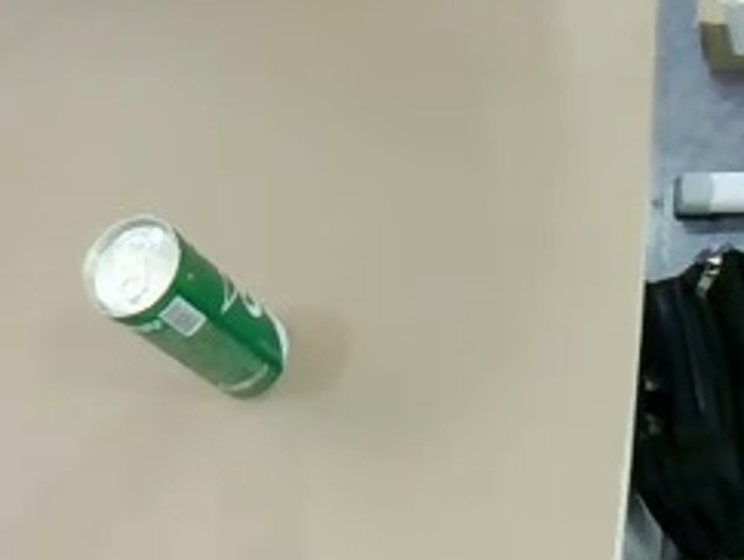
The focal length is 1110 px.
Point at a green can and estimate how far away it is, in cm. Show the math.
Pixel: (152, 278)
Edges: (160, 350), (214, 268)
Size in pixels = sqrt((214 - 160)^2 + (350 - 268)^2) = 98 px
Actual size ≈ 5.0 cm
Distance from the camera = focal length * actual size / size in pixels = 1110 * 5.0 / 98 = 56.6 cm
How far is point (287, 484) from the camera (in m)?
0.601
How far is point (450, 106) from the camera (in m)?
0.670
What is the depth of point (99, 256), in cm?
53.7
